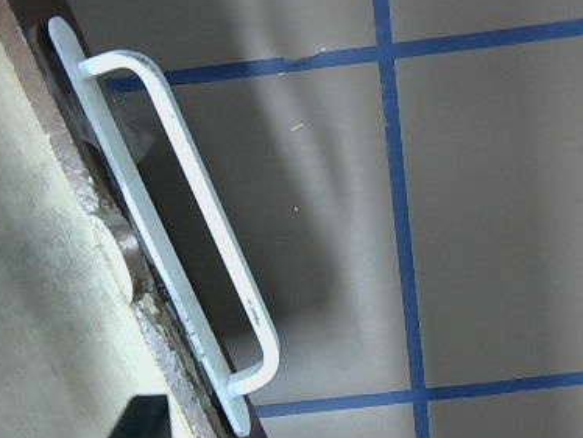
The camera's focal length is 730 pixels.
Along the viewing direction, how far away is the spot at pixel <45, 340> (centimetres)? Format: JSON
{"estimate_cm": 37.9}

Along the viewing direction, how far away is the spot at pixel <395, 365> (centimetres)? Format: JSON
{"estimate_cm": 50.2}

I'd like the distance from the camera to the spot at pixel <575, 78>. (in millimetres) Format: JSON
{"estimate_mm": 446}

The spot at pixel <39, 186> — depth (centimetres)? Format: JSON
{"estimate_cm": 36.1}

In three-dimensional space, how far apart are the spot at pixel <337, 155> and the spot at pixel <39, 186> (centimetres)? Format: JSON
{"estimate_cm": 18.8}

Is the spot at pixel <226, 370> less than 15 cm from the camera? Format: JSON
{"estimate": false}

